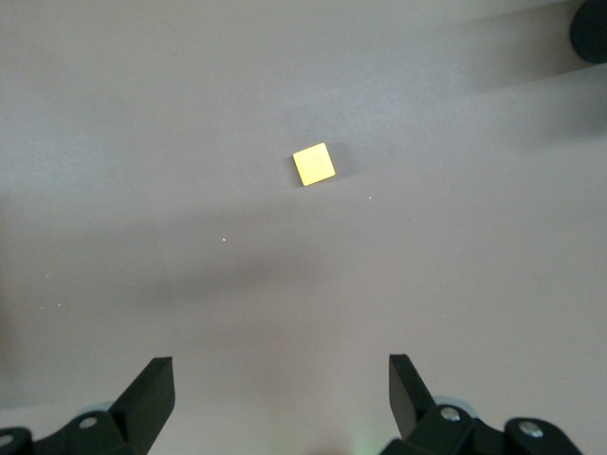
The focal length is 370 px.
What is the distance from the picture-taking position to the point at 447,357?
638 mm

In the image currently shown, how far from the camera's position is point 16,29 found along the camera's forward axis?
543 mm

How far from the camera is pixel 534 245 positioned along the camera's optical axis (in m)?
0.594

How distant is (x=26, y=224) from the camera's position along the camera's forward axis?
0.603 meters

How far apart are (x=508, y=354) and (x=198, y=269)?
55.4 centimetres

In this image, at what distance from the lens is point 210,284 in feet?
2.030

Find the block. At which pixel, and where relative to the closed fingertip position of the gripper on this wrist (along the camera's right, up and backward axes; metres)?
(314, 164), offset (0.023, 0.153, -0.368)

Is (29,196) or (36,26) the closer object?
(36,26)

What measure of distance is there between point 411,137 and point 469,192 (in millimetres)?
128

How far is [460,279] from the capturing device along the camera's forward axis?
0.608 m

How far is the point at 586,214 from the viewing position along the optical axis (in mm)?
582

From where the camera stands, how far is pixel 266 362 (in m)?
0.646

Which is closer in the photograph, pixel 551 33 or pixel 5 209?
pixel 551 33

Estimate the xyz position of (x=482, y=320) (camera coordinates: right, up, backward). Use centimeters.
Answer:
(30.1, -15.7, -62.3)

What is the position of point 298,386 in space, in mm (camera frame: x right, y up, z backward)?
(-14, -282, -655)

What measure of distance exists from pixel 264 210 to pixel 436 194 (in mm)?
276

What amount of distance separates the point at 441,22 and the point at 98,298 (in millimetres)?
703
